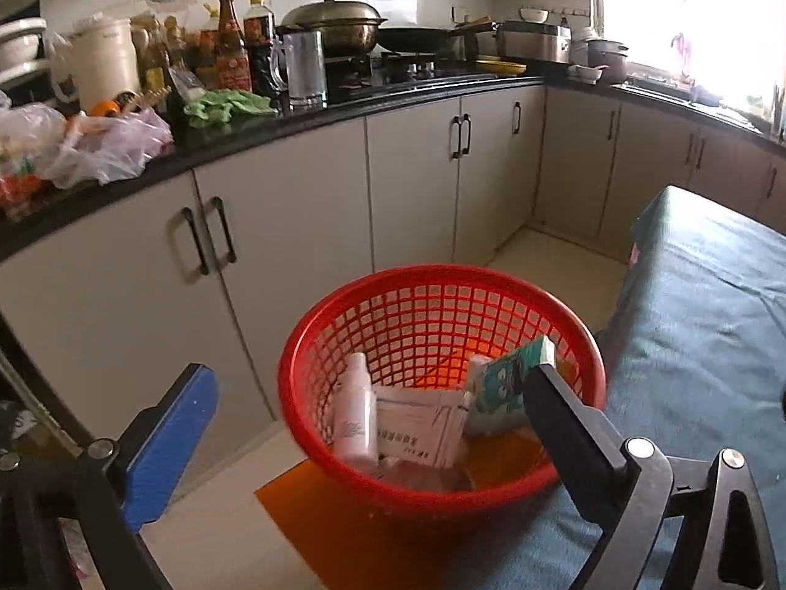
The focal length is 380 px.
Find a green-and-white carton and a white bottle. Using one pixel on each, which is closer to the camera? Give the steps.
Green-and-white carton: pixel (506, 386), depth: about 22.0 cm
White bottle: pixel (355, 413), depth: about 24.5 cm
Comparison: 22.0 < 24.5
Closer to the camera: green-and-white carton
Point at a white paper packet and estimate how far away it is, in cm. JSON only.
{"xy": [419, 429], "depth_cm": 22.7}
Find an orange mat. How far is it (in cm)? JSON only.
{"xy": [373, 540], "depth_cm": 26.9}
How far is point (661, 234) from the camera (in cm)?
34.9
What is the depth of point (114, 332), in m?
0.525
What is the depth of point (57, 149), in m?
0.397
